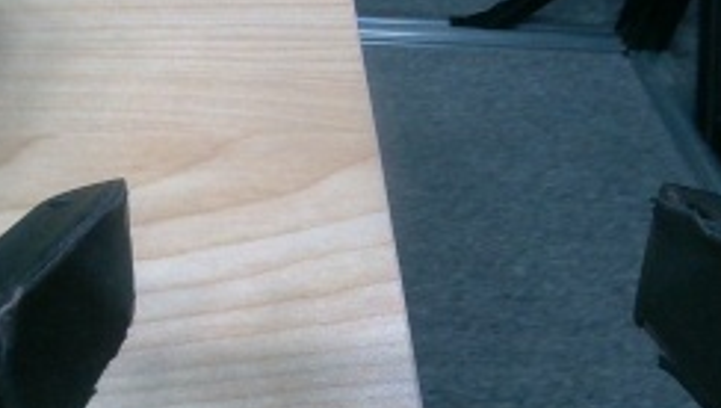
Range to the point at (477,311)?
0.814 metres.
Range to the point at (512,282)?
0.849 metres.
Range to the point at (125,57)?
0.196 metres.
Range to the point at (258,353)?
0.134 metres.
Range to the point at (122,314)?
0.091 metres.
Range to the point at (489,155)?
1.007 metres.
